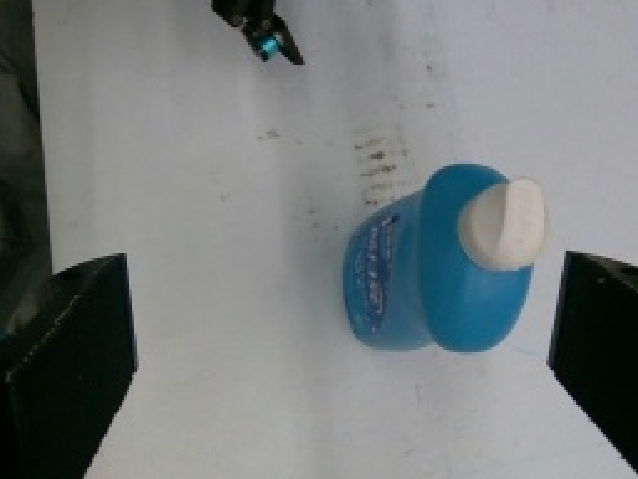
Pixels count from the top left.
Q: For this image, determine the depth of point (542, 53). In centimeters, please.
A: Relative to the camera, point (542, 53) sits at a depth of 45.3 centimeters.
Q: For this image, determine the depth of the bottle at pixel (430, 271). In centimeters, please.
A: Relative to the camera, the bottle at pixel (430, 271) sits at a depth of 23.0 centimeters.
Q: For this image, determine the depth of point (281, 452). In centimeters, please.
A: Relative to the camera, point (281, 452) sits at a depth of 35.9 centimeters.
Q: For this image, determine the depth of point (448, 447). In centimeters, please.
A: Relative to the camera, point (448, 447) sits at a depth of 37.9 centimeters.
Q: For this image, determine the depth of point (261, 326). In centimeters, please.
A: Relative to the camera, point (261, 326) sits at a depth of 37.2 centimeters.
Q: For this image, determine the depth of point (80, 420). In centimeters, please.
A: Relative to the camera, point (80, 420) sits at a depth of 7.7 centimeters.
